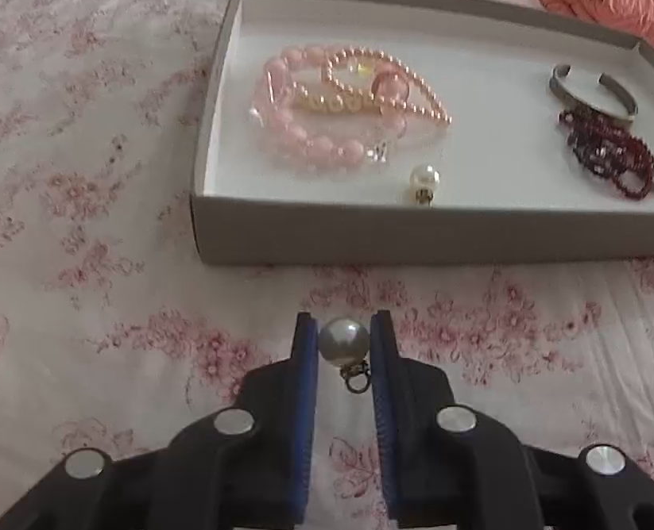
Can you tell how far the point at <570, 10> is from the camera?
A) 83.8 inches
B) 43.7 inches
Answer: B)
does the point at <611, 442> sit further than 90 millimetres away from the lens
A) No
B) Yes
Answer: B)
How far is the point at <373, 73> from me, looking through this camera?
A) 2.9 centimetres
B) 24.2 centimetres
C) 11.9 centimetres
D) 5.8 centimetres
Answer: B)
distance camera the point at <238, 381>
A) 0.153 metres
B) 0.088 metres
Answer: A)
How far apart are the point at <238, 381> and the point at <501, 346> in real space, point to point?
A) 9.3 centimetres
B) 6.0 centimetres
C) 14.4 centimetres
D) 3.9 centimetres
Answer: A)
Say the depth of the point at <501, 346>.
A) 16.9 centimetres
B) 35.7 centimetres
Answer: A)
